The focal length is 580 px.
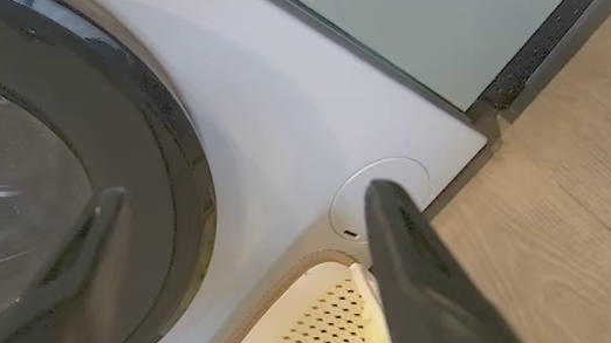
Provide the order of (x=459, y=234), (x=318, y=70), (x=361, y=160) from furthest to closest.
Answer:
1. (x=459, y=234)
2. (x=361, y=160)
3. (x=318, y=70)

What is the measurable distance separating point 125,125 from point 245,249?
21.0cm

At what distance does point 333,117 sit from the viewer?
50.9cm

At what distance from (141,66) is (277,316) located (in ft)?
1.049

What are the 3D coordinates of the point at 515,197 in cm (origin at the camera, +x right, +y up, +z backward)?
(20.4, -2.4, -58.8)

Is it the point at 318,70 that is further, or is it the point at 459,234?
the point at 459,234

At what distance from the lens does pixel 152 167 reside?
436 mm

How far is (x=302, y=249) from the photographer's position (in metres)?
0.598

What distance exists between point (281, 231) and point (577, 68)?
0.335 metres

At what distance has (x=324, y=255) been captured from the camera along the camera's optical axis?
0.537 m

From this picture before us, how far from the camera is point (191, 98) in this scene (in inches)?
17.74

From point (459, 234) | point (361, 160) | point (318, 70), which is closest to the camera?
point (318, 70)

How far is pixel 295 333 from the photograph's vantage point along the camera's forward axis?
61.1 centimetres

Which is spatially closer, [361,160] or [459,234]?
[361,160]

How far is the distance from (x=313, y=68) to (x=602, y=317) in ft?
1.002

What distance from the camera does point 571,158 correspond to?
559 mm

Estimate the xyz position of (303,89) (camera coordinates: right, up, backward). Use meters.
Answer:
(-0.002, 0.068, -0.482)

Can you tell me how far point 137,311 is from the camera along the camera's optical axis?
526 mm

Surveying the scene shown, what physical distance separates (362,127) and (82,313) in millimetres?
459

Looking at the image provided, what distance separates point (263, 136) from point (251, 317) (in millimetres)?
205

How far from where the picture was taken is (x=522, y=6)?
512 mm

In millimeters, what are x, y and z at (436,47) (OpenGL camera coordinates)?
(112, 107, -504)

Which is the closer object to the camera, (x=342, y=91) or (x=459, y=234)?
(x=342, y=91)
